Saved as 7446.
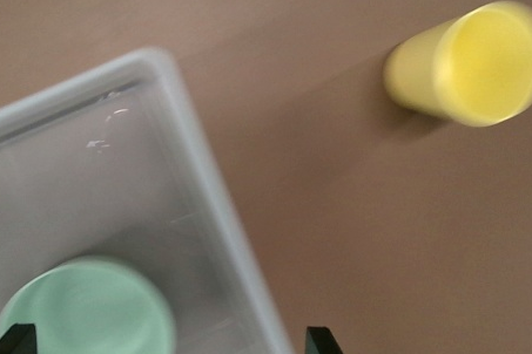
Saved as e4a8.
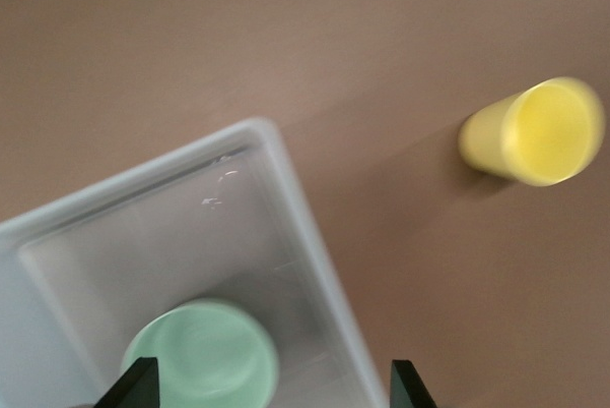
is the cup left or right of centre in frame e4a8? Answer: Right
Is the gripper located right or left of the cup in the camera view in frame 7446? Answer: Left
